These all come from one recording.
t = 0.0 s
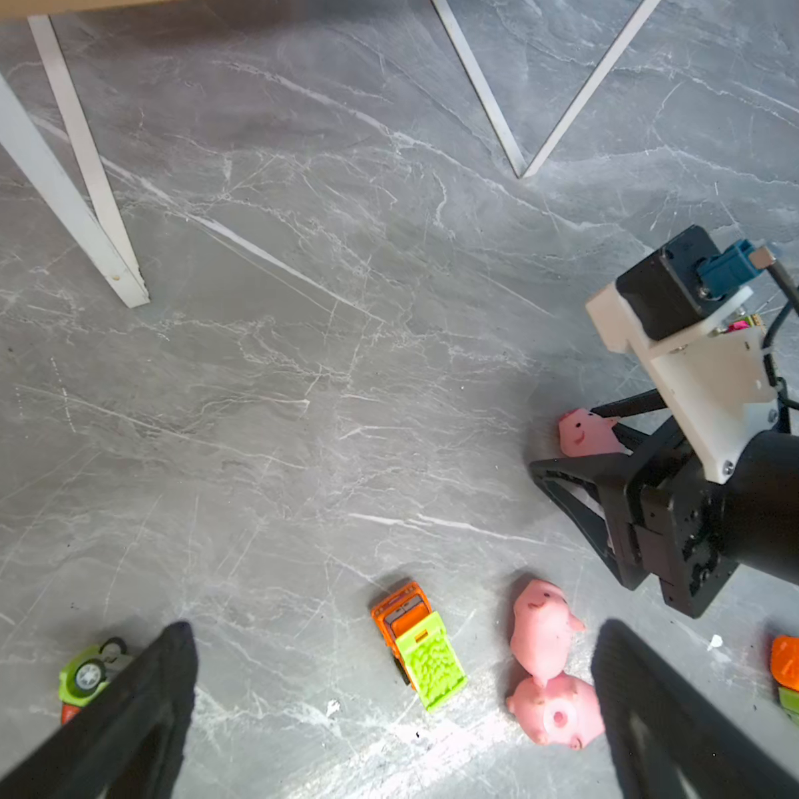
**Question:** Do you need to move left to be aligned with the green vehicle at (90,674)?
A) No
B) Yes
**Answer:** B

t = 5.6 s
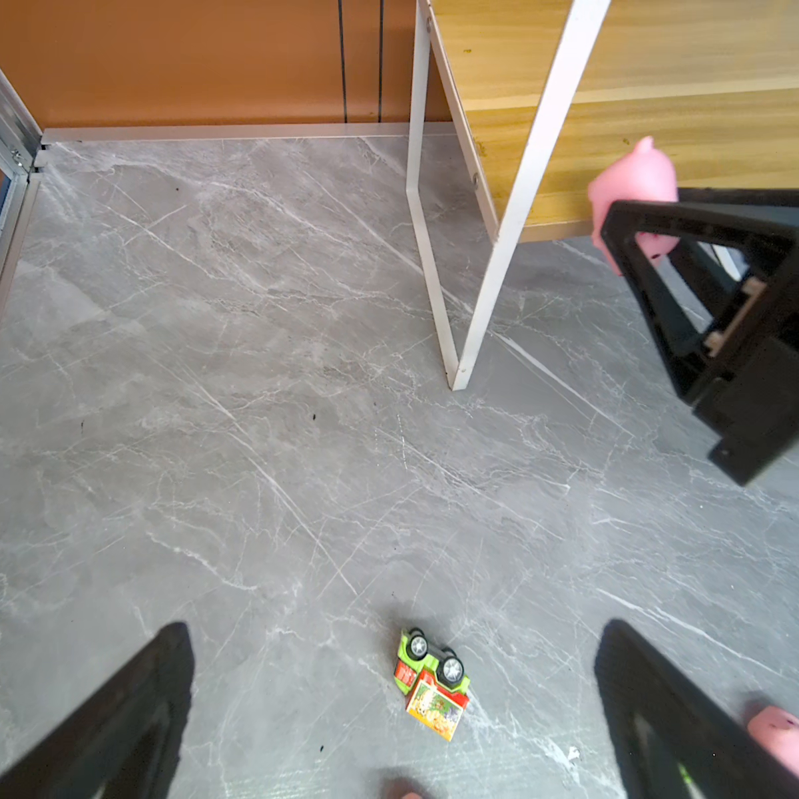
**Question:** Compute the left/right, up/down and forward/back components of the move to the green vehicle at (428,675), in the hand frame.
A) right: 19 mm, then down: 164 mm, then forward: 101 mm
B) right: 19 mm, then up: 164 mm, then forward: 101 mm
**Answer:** A

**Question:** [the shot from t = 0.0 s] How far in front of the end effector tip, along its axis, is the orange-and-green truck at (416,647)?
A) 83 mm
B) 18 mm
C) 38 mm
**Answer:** A

